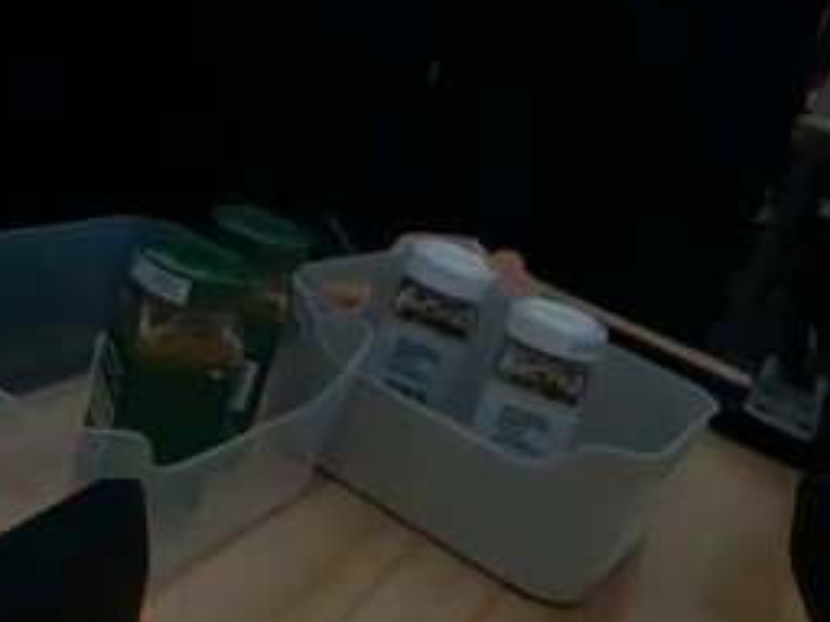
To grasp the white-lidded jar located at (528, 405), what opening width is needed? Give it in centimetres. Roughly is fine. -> 4 centimetres.
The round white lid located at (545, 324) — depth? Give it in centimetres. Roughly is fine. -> 45 centimetres.
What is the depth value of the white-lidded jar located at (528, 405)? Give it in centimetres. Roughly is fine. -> 45 centimetres.
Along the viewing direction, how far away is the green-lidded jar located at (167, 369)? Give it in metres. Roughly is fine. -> 0.38 metres.
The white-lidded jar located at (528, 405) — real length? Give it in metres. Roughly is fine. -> 0.07 metres.
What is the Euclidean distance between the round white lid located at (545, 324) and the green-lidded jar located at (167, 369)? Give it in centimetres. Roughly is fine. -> 16 centimetres.
